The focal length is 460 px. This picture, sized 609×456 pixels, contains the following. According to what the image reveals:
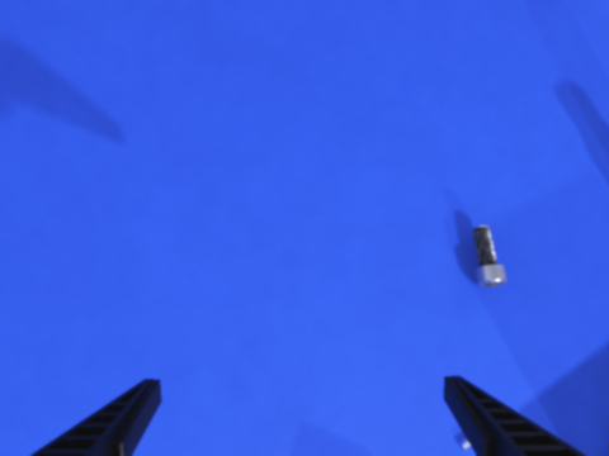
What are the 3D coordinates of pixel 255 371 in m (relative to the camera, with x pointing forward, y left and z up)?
(0.261, 0.028, -0.081)

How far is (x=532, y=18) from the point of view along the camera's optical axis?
0.443m

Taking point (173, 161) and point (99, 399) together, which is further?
point (173, 161)

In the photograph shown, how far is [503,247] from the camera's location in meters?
0.335

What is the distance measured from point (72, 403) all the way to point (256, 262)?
0.123m

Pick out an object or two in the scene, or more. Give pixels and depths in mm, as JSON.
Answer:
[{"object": "bolt", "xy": [487, 260], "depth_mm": 311}]

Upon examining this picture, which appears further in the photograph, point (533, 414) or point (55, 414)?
point (533, 414)

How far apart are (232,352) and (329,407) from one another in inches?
2.48

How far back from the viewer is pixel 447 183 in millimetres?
345

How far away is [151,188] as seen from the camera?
28.7 centimetres

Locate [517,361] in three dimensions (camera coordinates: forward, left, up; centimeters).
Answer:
(30.4, -13.7, -8.7)

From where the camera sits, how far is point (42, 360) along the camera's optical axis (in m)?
0.237

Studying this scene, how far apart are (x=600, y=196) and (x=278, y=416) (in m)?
0.308

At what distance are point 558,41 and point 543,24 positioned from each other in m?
0.021

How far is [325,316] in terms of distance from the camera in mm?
283

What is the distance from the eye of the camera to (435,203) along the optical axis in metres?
0.335

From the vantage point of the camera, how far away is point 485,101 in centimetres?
38.6
